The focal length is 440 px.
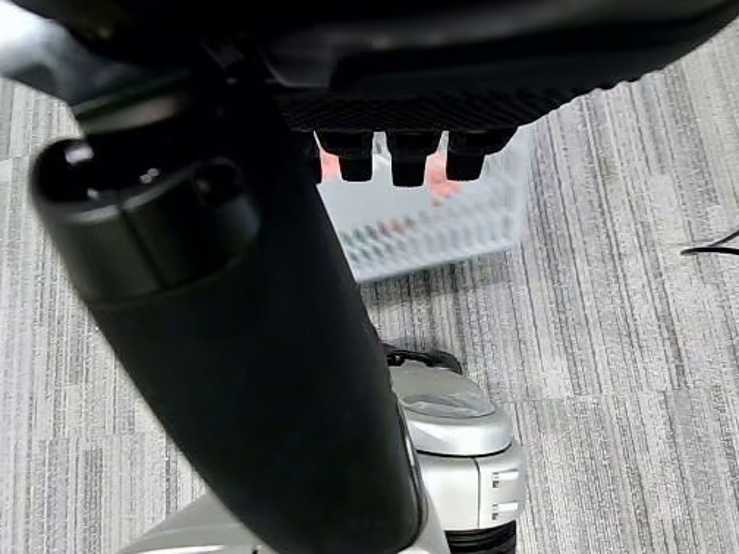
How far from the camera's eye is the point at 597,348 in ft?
1.944

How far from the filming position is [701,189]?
0.592 m

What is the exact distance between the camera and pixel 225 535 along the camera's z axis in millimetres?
171

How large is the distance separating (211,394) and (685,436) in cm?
68.2

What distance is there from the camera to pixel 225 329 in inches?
2.38

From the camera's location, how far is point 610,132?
628 millimetres

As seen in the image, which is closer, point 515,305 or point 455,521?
point 455,521

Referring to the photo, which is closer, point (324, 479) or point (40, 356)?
point (324, 479)

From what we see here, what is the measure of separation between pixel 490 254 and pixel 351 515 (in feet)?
1.828

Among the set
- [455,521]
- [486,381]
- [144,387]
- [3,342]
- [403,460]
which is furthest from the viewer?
[3,342]

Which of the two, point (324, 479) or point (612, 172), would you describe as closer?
point (324, 479)

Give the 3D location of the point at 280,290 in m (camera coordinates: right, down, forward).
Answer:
(-0.012, 0.002, 0.062)

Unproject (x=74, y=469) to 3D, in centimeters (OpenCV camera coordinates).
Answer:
(-45.7, 29.8, 70.5)

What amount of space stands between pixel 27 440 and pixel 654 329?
962mm

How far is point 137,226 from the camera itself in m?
0.051

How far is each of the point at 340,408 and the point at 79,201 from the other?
0.167 ft

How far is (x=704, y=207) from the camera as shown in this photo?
0.589 meters

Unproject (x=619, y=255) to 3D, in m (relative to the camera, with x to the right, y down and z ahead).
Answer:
(0.347, -0.030, 0.603)

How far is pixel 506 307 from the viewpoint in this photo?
620mm

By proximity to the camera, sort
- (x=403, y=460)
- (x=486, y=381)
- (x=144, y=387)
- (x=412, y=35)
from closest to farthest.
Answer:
(x=412, y=35), (x=144, y=387), (x=403, y=460), (x=486, y=381)

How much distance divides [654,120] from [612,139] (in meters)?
0.064

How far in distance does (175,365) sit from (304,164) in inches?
1.32

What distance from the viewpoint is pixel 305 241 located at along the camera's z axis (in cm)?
6.3
